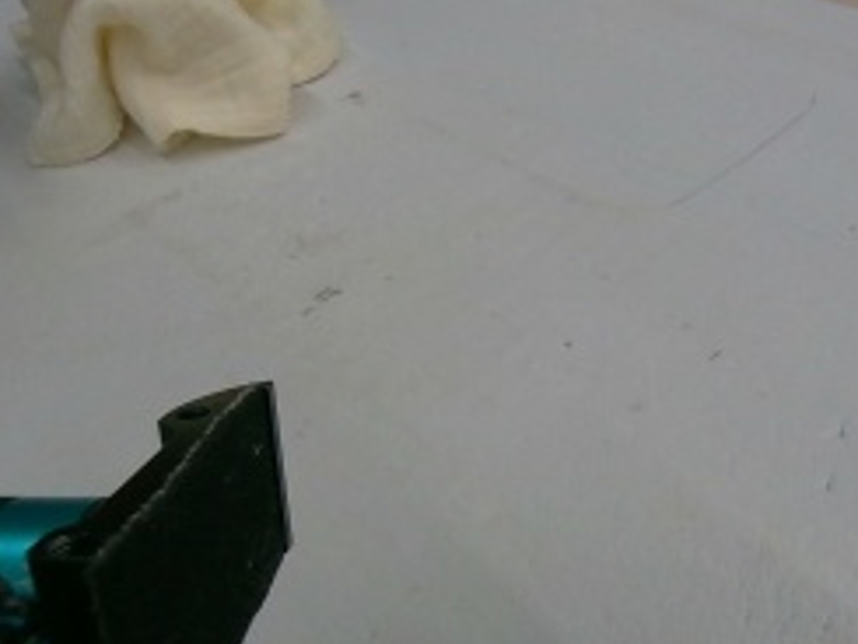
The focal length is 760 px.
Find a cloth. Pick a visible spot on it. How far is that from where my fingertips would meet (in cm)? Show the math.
Where the fingertips would meet: at (574, 435), depth ≈ 11.2 cm
Cloth: at (166, 54), depth ≈ 31.4 cm
Ahead = object depth − fingertip depth = 31.4 − 11.2 = 20.2 cm
Right of the fingertips ≈ -15.3 cm
Down from the fingertips ≈ -14.7 cm
Straight-line distance = √(ahead² + right² + down²) = √(20.2² + (-15.3)² + (-14.7)²) = 29.3 cm
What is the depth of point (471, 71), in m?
0.369
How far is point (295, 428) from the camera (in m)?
0.213
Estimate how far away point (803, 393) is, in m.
0.216
